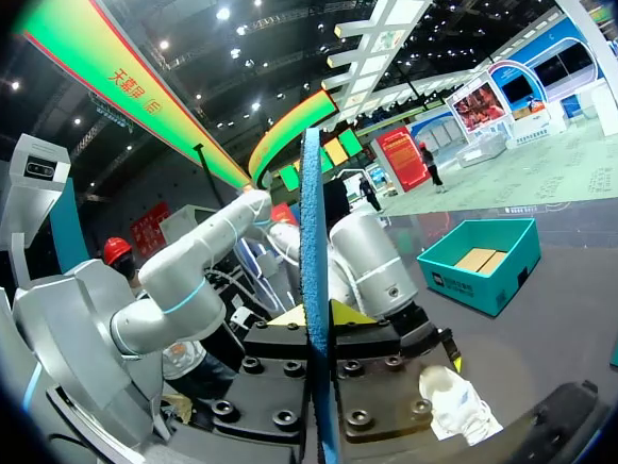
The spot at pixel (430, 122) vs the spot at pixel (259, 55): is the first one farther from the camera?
Yes

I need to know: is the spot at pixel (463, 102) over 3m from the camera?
Yes

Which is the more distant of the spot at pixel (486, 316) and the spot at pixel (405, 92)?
The spot at pixel (405, 92)

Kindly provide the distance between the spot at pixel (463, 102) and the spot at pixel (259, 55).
6.39m

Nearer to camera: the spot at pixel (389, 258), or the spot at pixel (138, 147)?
The spot at pixel (389, 258)

